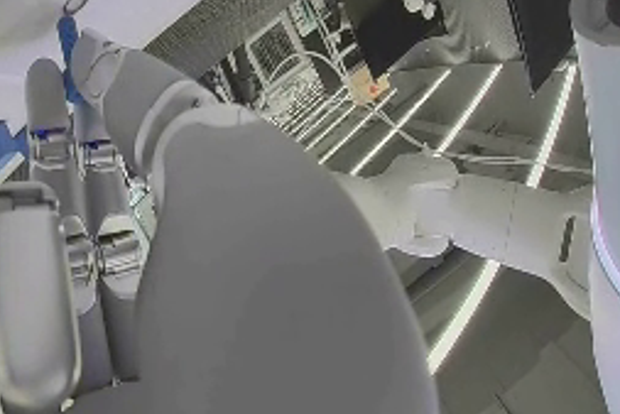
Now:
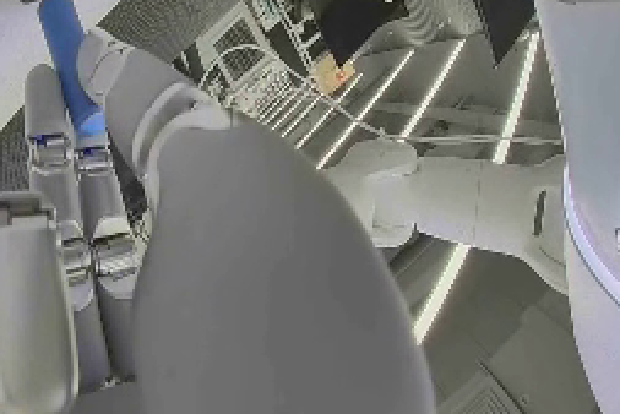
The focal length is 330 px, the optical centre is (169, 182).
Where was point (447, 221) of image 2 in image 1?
[481, 237]
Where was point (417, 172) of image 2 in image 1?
[457, 187]
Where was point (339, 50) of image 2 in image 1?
[375, 62]
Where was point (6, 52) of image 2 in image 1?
[121, 27]
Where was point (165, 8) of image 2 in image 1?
[237, 6]
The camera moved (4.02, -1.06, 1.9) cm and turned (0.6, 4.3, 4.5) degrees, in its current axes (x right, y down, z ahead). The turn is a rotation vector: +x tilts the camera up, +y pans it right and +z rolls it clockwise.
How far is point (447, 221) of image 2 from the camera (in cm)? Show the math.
Same point in image 1: (481, 237)
Lens distortion: too large to triangulate
Depth by eye ≈ 32.9 cm
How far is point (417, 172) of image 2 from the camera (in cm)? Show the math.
Same point in image 1: (457, 187)
Lens distortion: too large to triangulate
Depth by eye ≈ 36.2 cm
